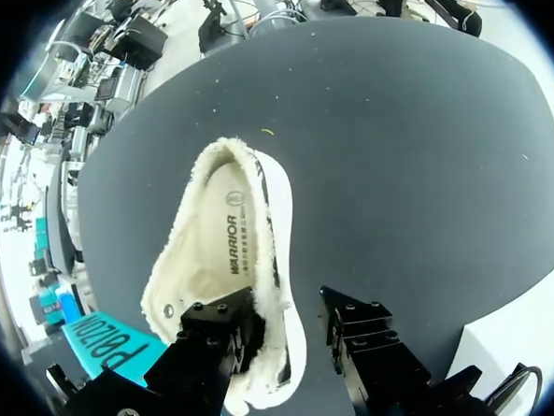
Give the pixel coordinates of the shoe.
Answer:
[225,270]

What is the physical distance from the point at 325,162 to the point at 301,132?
0.04m

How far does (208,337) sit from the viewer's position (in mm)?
65

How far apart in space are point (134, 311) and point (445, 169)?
49.3 cm

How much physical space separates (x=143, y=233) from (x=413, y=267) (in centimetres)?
32.3

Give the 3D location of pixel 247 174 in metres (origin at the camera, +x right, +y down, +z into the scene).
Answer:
(-0.019, -0.021, 0.124)

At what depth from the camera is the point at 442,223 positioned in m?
0.13

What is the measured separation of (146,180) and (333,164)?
9.36 inches

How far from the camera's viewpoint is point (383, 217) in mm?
147

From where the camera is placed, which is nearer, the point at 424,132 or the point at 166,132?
the point at 424,132

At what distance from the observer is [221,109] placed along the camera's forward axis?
190mm

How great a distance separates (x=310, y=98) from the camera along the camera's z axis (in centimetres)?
16.3

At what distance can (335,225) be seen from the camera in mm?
159

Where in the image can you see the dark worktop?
(403,158)

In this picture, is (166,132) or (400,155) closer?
(400,155)

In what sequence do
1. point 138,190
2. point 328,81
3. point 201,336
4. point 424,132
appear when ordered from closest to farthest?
point 201,336 → point 424,132 → point 328,81 → point 138,190

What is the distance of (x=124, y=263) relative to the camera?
255 millimetres

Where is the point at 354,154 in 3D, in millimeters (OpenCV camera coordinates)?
(65, -46, 154)

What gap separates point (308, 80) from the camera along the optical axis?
0.16 m
